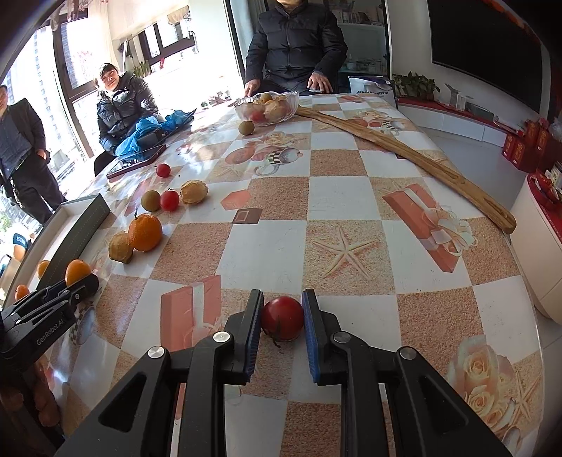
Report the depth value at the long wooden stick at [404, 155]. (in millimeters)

Roughly 214 millimeters from the viewpoint.

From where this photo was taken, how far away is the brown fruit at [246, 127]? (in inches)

Depth: 12.6 inches.

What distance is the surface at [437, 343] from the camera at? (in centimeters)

Depth: 9.3 centimeters.

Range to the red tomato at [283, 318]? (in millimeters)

Around 100 millimeters.

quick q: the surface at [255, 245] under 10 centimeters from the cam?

no

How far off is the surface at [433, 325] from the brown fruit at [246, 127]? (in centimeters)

About 35.7 centimeters, straight-line.

